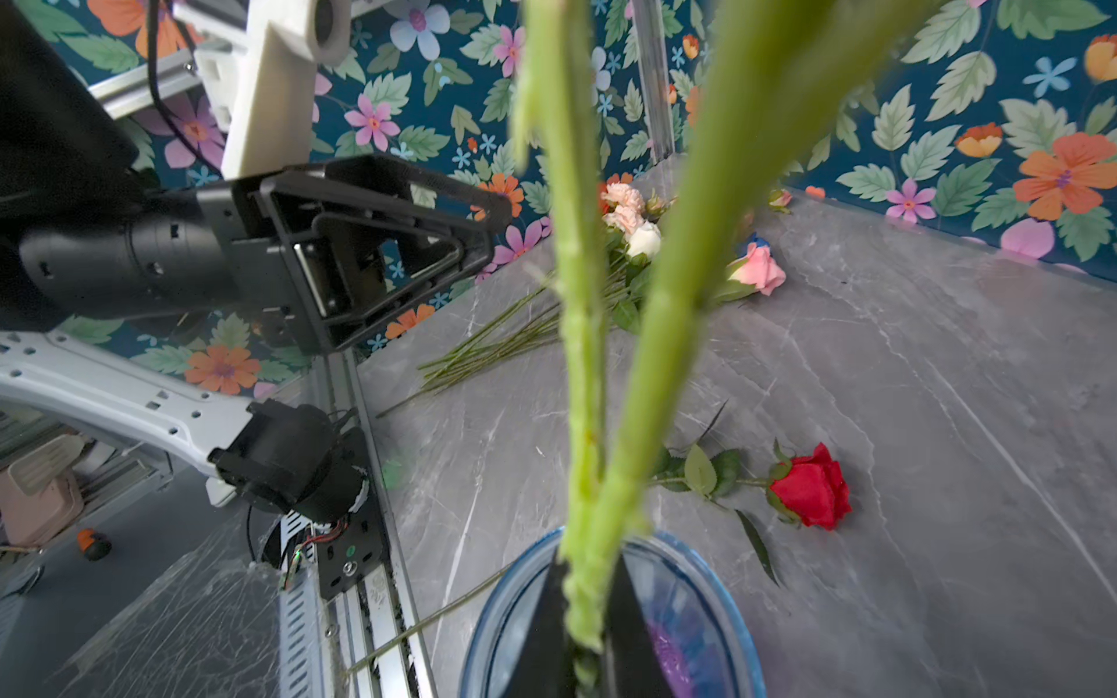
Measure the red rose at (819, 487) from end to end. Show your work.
Actual size ≈ 5.0 cm
Endpoints: (795, 513), (840, 465)
Size in pixels = √((840 − 795)² + (513 − 465)²) = 66 px
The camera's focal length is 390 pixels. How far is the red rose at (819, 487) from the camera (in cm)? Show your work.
Depth = focal length × actual size ÷ size in pixels = 390 × 5.0 ÷ 66 = 29.5 cm
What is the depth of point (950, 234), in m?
0.501
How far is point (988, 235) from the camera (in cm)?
47.3
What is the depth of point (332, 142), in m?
0.567
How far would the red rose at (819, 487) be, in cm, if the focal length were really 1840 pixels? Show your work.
Depth = focal length × actual size ÷ size in pixels = 1840 × 5.0 ÷ 66 = 139.4 cm
